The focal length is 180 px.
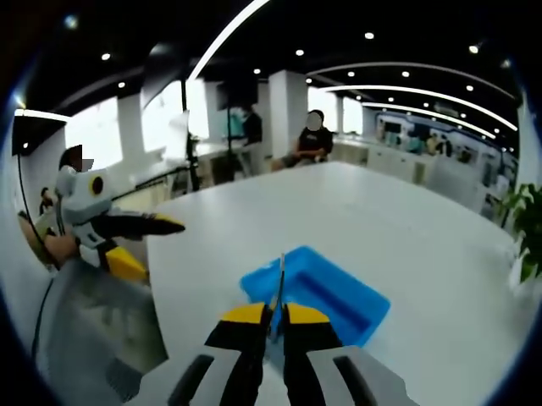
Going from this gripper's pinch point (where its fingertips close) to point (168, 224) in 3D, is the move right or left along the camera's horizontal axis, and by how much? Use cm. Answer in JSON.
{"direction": "left", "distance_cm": 15.0}

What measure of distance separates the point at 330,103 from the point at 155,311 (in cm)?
586.7

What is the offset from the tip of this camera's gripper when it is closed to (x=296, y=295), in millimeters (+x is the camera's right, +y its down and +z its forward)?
(32, 63, 135)

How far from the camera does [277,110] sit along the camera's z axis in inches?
134.12

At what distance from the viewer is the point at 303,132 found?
2.103 m

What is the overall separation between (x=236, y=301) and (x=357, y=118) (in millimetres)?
6740

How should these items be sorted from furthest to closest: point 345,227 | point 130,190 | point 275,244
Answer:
point 130,190 → point 345,227 → point 275,244

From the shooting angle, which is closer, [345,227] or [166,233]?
[166,233]

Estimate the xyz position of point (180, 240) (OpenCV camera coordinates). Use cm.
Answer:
(-22.9, 6.2, 40.1)

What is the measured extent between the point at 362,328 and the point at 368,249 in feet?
0.648

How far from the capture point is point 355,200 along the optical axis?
1.881 feet

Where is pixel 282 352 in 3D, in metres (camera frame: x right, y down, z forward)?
(0.011, 0.172, 0.179)

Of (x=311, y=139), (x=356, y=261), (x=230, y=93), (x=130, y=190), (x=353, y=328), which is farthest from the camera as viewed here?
(x=130, y=190)

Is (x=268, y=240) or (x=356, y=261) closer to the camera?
(x=356, y=261)

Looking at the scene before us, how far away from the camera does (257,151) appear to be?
7.768 feet

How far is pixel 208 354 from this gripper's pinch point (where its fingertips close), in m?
0.083

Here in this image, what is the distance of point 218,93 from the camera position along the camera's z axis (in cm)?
160.9

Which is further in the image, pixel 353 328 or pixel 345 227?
pixel 345 227

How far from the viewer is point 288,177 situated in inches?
32.79

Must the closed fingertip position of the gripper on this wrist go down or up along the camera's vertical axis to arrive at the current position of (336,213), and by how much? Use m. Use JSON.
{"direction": "up", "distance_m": 0.068}

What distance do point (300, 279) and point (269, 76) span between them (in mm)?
4293

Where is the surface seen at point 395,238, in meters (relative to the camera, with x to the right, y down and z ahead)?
(0.304, 0.056, 0.375)

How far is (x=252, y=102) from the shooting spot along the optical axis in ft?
5.216

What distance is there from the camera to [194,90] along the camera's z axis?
2.998 metres

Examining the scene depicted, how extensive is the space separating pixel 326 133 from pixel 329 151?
236 millimetres

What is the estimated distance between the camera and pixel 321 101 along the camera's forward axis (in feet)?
14.102

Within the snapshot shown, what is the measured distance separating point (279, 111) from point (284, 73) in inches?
34.87
